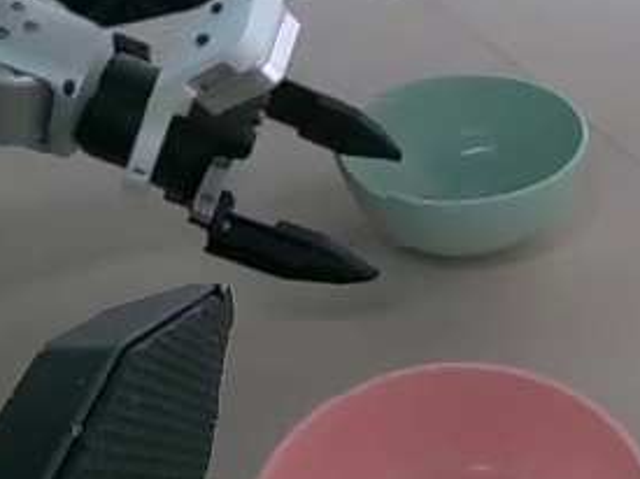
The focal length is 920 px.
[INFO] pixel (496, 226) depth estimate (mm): 435
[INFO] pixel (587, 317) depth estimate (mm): 418
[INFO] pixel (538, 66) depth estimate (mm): 622
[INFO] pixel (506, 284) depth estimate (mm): 443
